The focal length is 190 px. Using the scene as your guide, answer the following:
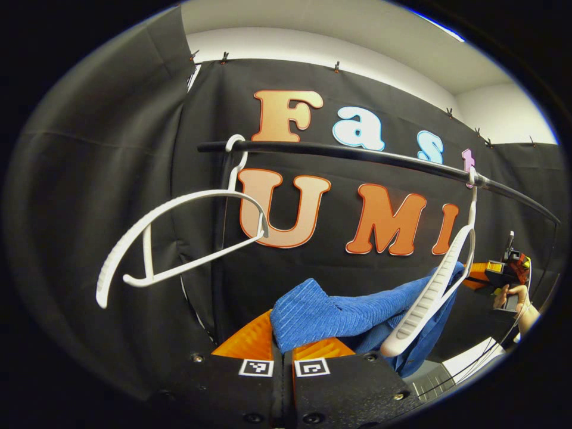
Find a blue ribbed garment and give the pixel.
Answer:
(339, 313)

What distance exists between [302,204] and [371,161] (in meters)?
0.47

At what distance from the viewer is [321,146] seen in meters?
0.22

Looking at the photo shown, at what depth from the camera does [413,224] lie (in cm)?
70.7

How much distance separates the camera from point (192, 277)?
2.382 feet

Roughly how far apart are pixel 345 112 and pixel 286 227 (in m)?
0.59

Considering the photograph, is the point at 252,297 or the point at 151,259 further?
the point at 252,297

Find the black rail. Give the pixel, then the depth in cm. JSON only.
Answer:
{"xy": [357, 156], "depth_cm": 21.2}

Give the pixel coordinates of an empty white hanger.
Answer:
(172, 229)

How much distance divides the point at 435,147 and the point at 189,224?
1204 millimetres

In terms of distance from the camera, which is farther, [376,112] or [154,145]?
[376,112]

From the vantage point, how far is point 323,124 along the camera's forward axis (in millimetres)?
660

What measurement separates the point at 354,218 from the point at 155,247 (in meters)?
0.76

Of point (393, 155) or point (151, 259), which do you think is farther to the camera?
point (393, 155)

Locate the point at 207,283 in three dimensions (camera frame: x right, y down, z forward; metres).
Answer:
(-0.353, 0.351, 0.749)

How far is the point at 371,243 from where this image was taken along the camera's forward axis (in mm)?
712

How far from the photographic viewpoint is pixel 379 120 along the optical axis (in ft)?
2.19

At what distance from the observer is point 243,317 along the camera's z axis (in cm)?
72.7

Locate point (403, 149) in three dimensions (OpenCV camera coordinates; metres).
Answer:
(0.516, -0.324, 0.677)

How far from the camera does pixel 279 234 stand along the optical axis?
68.1 centimetres
